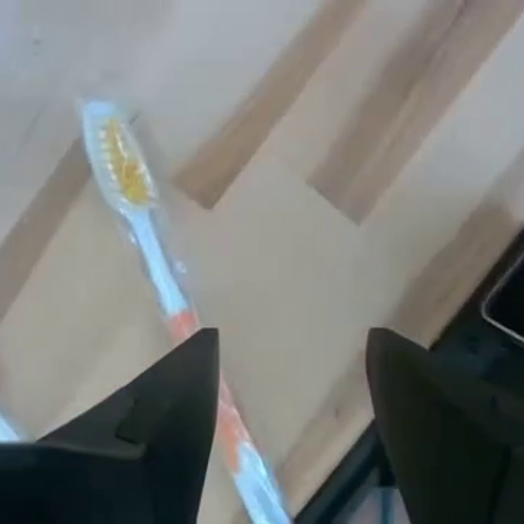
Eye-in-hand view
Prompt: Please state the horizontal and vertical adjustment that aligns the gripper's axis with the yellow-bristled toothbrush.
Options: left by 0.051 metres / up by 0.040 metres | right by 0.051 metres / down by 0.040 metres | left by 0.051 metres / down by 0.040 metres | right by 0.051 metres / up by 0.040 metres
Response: left by 0.051 metres / up by 0.040 metres

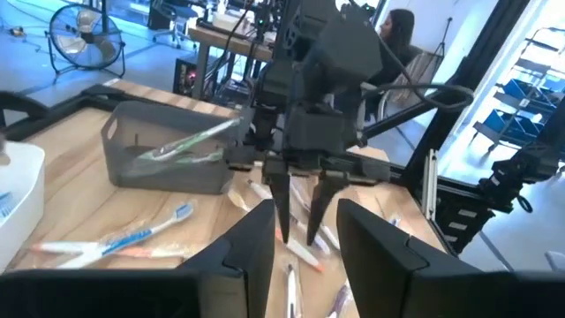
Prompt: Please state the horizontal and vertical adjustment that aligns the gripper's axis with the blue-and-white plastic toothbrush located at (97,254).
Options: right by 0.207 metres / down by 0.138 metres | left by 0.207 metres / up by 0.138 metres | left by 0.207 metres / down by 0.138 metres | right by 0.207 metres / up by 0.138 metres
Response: left by 0.207 metres / down by 0.138 metres

